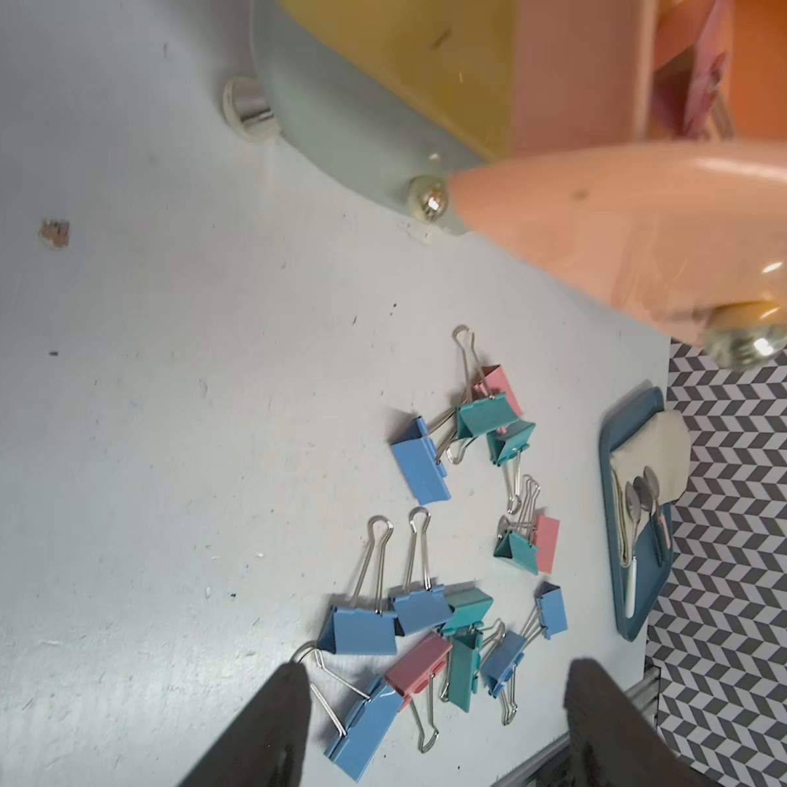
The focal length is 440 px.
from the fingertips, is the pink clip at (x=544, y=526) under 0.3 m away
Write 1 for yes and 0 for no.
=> 0
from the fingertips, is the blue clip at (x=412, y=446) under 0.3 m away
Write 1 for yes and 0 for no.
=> 1
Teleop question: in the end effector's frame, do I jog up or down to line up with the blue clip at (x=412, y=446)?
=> down
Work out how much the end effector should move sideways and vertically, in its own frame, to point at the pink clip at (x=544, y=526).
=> 0.130 m to the right / 0.201 m down
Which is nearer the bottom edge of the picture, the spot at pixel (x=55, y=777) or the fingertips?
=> the spot at pixel (x=55, y=777)
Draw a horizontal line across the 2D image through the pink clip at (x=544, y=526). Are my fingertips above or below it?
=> below
